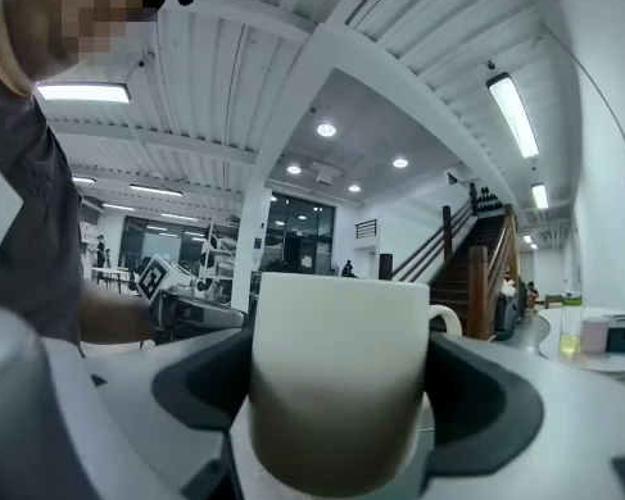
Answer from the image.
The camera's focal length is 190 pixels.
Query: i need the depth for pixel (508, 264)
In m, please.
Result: 2.397m
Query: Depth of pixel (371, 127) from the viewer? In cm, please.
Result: 450.1cm
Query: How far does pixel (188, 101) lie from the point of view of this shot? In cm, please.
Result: 165.1cm
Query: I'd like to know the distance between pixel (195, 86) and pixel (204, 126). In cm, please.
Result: 68.2cm
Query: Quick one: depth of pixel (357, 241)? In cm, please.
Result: 823.4cm
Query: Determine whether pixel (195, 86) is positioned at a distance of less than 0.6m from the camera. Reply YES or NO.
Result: NO
